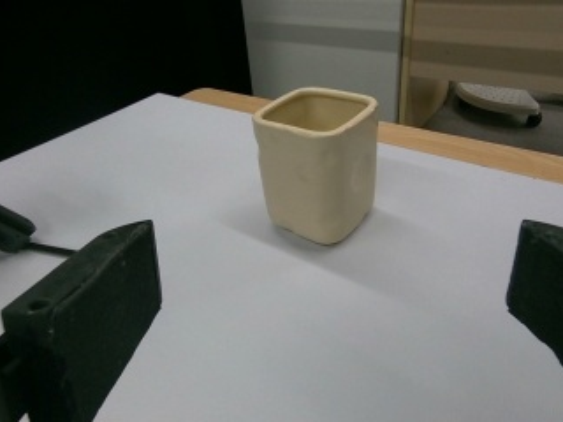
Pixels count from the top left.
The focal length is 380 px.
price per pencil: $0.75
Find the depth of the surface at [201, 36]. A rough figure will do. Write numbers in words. fifty-seven inches
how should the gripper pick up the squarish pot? close gently on two opposite sides and lift it straight up, in case it's breakable.
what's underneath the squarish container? a white tabletop or sheet
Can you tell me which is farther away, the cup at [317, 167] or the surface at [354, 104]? the surface at [354, 104]
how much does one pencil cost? one pencil costs $0.75.
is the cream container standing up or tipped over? standing upright
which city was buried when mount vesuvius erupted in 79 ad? pompeii was buried by the eruption, along with nearby towns like herculaneum.
